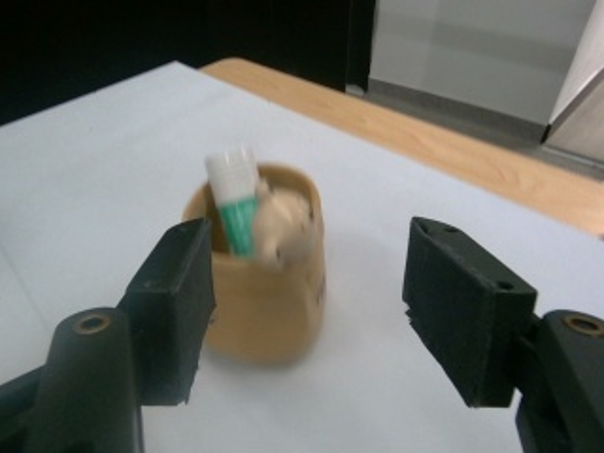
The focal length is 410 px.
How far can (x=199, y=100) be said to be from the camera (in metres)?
0.471

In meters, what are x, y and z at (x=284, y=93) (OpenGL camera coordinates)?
(-0.024, 0.168, -0.518)

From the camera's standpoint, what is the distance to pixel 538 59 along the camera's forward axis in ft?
4.704

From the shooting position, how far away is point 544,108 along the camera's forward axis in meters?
1.498

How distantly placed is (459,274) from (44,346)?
25.0cm

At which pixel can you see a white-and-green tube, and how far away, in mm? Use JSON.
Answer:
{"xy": [234, 202], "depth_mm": 173}

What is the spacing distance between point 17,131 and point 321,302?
41.3cm

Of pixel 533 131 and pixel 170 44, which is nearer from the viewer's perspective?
pixel 170 44

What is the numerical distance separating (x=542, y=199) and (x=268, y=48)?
1079 millimetres

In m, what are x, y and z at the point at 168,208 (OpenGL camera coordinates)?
(-0.108, 0.015, -0.326)

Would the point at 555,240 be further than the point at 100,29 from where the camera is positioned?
No

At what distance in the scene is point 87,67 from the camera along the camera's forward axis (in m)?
0.793

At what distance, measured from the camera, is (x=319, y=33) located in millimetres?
1242

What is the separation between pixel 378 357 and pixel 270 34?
122.2 cm

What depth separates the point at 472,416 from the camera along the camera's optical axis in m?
0.197

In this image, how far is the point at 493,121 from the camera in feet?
5.363

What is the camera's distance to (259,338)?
19.9cm
